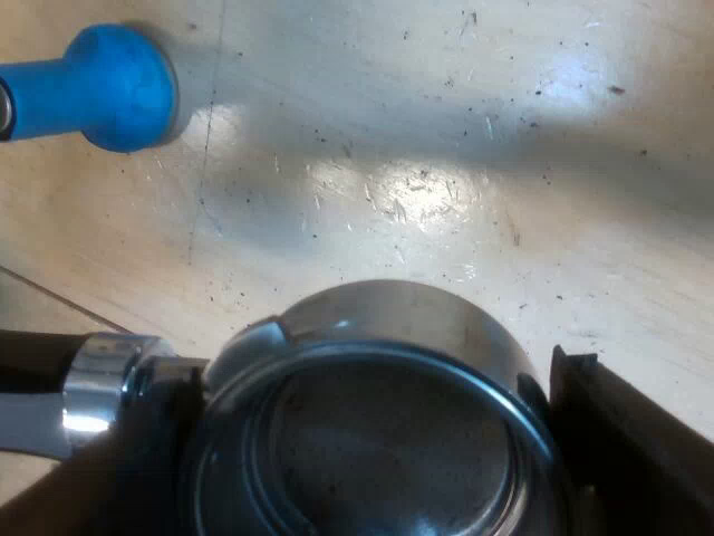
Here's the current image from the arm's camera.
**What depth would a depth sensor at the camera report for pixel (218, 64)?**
Approximately 269 millimetres.

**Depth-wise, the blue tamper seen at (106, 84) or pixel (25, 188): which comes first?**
The blue tamper seen at (106, 84).

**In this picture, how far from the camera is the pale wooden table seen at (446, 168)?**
Approximately 248 millimetres.

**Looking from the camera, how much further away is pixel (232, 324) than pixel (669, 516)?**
Approximately 229 millimetres.

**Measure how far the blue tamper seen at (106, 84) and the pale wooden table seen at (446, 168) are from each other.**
Approximately 128 millimetres.

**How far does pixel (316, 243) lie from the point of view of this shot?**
Approximately 278 millimetres.

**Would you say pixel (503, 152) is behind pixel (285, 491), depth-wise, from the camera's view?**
Yes.

